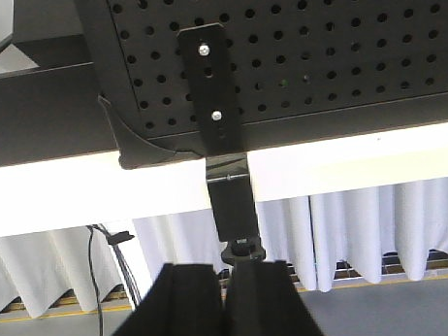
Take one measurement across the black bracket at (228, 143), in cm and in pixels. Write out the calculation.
Real span ≈ 2.7 cm
Edges: (206, 147), (242, 141)
Span in the image = sqrt((242 - 206)^2 + (147 - 141)^2) = 36 px
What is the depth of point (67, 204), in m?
0.353
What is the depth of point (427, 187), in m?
1.179
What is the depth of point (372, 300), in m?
1.310
